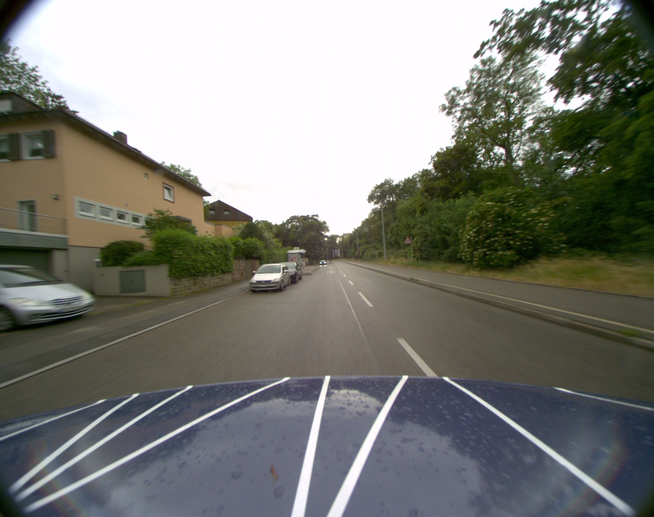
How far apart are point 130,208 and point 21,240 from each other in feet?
18.9

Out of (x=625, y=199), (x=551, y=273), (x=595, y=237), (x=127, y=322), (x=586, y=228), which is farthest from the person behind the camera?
(x=586, y=228)

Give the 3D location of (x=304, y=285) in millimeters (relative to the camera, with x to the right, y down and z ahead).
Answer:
(-1578, 1581, 14939)

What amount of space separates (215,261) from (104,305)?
18.1ft

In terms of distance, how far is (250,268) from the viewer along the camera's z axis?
22568 millimetres

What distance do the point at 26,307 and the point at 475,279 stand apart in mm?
16224

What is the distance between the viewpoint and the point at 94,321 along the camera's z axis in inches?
265

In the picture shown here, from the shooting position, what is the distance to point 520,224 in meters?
13.4

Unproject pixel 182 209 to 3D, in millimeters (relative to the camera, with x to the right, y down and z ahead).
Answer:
(-12394, -4325, 19450)

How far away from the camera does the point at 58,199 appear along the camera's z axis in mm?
10854

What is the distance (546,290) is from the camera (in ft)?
26.4

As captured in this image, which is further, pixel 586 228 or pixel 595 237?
pixel 586 228

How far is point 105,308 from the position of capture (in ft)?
28.7

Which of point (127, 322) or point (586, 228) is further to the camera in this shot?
point (586, 228)

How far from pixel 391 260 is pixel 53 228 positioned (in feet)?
95.7

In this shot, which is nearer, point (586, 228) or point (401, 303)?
point (401, 303)

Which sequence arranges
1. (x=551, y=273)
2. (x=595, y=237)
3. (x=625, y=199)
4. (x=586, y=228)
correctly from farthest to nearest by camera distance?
(x=586, y=228) → (x=595, y=237) → (x=625, y=199) → (x=551, y=273)

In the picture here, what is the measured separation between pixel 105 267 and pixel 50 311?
29.6 ft

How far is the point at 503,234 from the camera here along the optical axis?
1314cm

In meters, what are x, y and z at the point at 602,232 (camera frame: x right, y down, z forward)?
(17.05, -1.79, 14.28)

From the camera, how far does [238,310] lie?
8.11 metres

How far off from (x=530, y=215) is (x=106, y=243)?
2290 centimetres

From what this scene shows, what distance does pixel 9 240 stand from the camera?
29.1 ft
